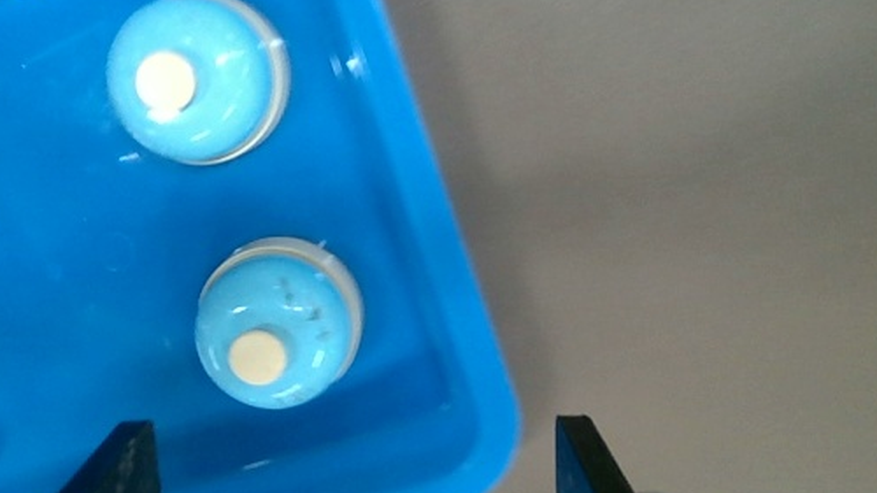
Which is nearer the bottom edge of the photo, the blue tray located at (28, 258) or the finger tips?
the finger tips
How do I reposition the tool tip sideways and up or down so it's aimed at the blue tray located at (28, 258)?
left by 14.2 centimetres, up by 1.5 centimetres
